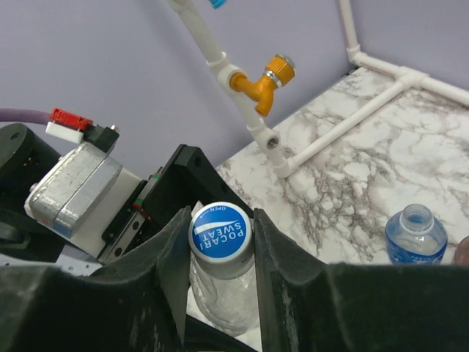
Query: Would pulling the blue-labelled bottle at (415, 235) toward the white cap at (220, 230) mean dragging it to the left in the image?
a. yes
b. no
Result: a
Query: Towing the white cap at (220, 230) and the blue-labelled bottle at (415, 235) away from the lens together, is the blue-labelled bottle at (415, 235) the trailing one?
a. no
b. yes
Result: a
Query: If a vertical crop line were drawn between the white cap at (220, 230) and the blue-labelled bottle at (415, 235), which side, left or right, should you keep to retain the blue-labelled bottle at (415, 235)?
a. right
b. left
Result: a
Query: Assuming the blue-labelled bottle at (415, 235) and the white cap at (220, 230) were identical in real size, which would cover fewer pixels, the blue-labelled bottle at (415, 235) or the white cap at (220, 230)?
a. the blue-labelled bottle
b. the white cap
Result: a
